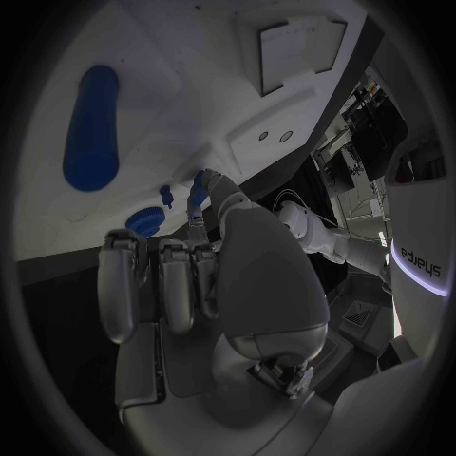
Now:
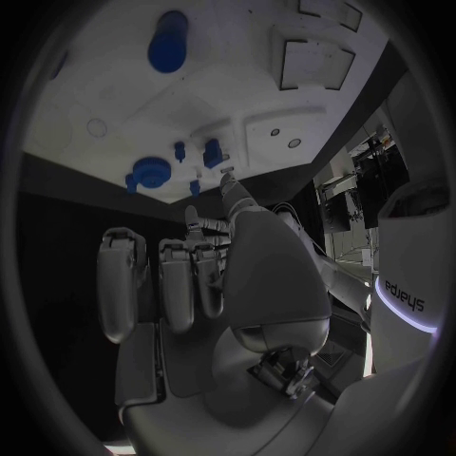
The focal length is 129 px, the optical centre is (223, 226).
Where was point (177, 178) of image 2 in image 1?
[171, 214]
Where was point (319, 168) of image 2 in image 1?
[315, 144]
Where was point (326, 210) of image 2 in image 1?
[326, 174]
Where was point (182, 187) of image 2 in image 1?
[179, 218]
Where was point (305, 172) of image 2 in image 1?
[301, 153]
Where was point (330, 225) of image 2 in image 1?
[333, 188]
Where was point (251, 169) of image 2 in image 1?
[245, 176]
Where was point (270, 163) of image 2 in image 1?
[263, 163]
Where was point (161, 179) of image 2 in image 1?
[157, 225]
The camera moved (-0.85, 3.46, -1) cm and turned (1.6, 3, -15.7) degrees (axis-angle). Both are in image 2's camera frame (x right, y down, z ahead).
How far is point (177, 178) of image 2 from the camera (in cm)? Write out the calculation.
Same point in image 1: (171, 214)
Lens distortion: too large to triangulate
Depth by eye ≈ 22.8 cm
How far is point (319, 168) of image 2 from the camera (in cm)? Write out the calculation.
Same point in image 1: (315, 144)
Lens distortion: too large to triangulate
Depth by eye ≈ 29.1 cm
